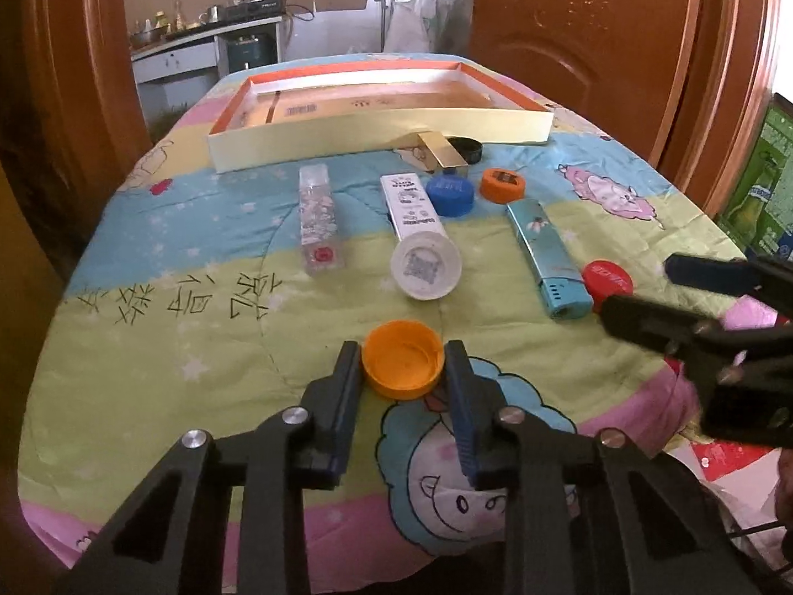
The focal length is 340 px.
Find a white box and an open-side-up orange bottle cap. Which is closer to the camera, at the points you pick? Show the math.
White box: pixel (410, 203), depth ≈ 18.7 cm
Open-side-up orange bottle cap: pixel (403, 365), depth ≈ 11.8 cm
Comparison: 11.8 < 18.7
Answer: open-side-up orange bottle cap
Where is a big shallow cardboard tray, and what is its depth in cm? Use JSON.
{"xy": [381, 136], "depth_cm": 25.0}
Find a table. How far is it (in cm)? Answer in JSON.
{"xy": [149, 296], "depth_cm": 13.9}
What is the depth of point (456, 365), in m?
0.103
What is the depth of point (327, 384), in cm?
9.4
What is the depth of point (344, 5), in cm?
162.8
